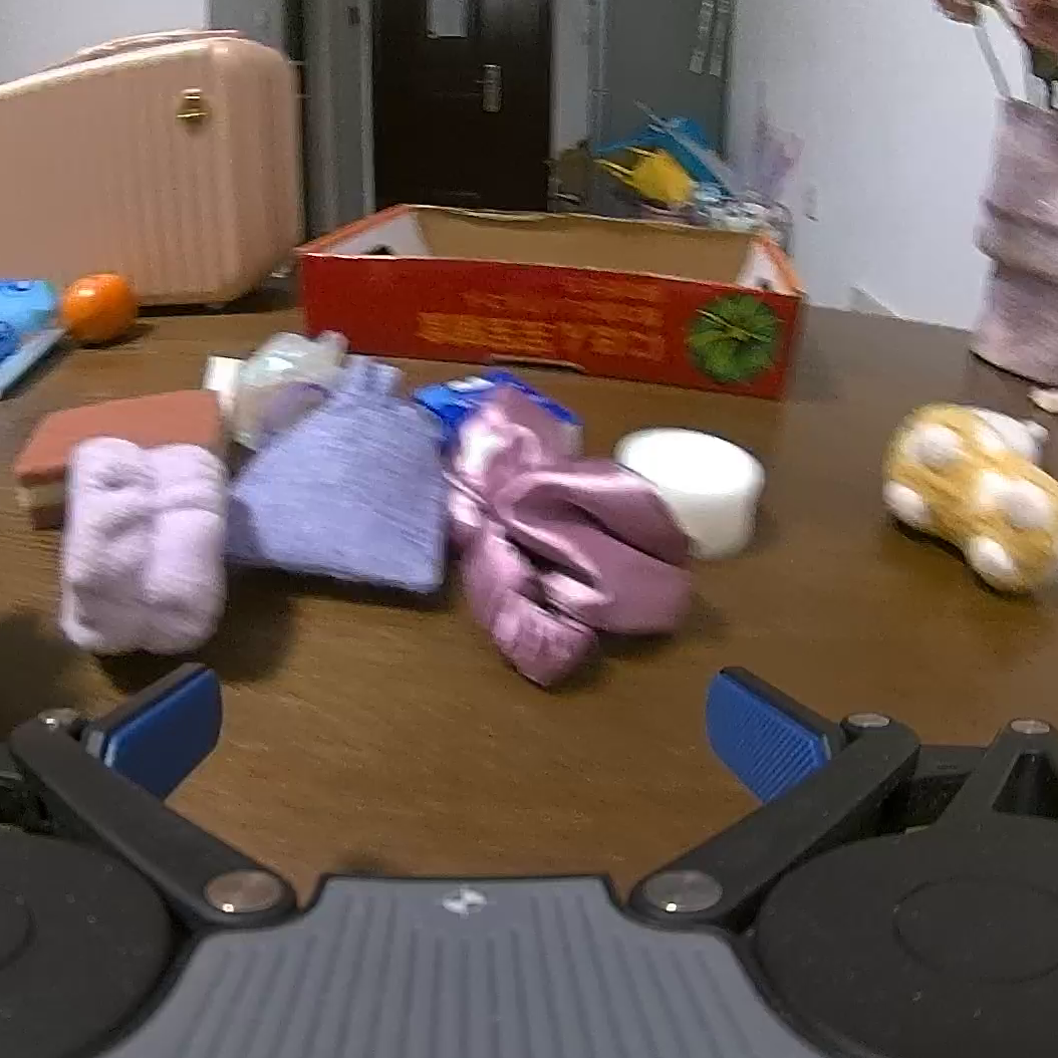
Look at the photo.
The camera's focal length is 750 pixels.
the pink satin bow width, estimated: 6.9 cm
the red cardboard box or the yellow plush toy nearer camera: The yellow plush toy
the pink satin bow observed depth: 23.6 cm
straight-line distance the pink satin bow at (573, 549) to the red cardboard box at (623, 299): 24.8 cm
